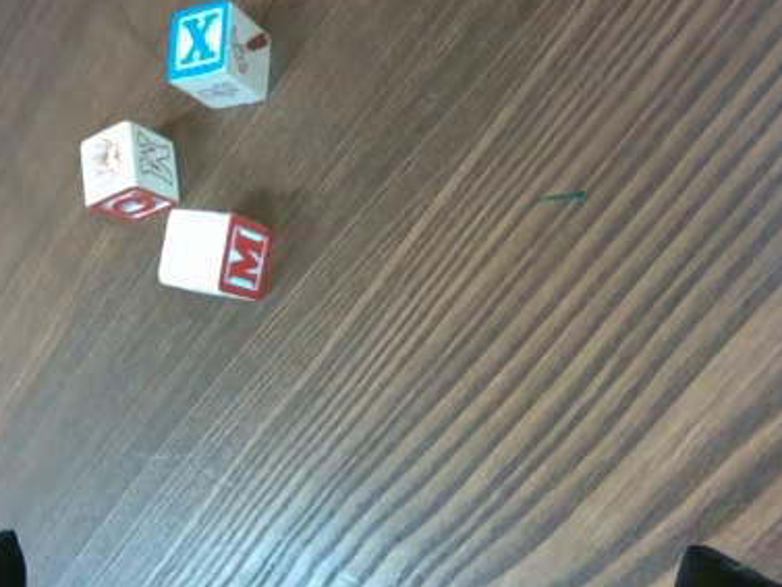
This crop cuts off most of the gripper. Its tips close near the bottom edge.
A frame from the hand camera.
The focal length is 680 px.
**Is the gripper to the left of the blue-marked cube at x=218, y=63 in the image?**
No.

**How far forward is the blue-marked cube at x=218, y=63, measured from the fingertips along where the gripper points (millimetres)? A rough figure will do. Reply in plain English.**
The blue-marked cube at x=218, y=63 lies ahead of the gripper tips, along the gripper axis, by 207 mm.

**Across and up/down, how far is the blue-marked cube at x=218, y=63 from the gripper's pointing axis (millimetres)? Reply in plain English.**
Aligning the claw with the blue-marked cube at x=218, y=63 in the gripper's own frame takes 52 mm left and 57 mm up.

